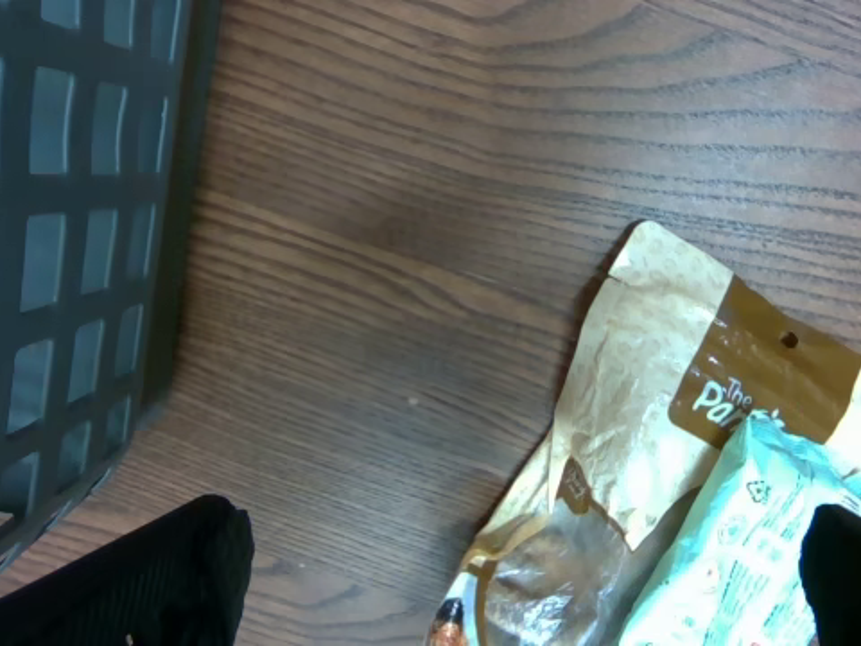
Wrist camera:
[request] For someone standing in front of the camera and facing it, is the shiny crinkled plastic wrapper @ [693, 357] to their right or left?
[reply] left
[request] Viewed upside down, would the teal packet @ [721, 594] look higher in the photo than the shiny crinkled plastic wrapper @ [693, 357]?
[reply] yes
